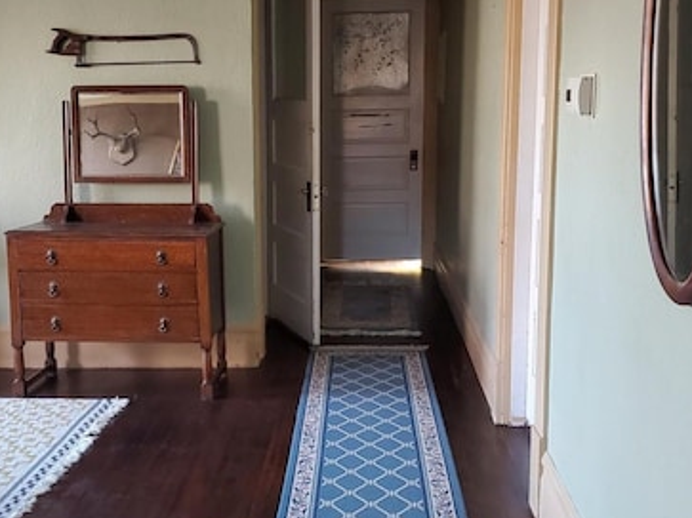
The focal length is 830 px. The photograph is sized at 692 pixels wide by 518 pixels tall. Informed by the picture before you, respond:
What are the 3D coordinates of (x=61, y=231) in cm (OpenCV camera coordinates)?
(-129, -13, 372)

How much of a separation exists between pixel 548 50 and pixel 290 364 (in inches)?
90.5

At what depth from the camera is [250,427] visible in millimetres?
3425

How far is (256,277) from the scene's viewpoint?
4234 millimetres

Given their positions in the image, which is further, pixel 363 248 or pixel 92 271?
pixel 363 248

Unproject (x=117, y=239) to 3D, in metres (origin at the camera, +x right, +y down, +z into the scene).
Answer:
(-1.02, -0.09, 3.66)

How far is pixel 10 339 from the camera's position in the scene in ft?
13.7

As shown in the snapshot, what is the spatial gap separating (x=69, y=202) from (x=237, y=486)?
1861mm

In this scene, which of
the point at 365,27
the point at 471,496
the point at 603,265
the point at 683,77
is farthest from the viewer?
the point at 365,27

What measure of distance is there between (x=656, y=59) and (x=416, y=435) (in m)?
2.07

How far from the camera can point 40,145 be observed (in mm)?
4078

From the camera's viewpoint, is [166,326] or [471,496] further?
[166,326]

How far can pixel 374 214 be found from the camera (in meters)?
6.88

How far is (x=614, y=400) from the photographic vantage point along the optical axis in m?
1.95

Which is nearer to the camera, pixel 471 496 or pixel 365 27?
pixel 471 496

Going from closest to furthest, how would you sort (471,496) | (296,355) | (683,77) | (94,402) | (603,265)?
(683,77)
(603,265)
(471,496)
(94,402)
(296,355)

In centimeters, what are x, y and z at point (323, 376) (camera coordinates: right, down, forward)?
(-11, 57, 408)

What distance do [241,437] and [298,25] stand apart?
7.38 feet

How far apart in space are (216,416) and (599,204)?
6.81 ft

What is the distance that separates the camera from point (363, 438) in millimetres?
3281

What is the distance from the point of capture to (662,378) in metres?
1.65

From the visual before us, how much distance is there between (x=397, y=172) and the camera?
268 inches

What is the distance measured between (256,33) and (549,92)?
197cm
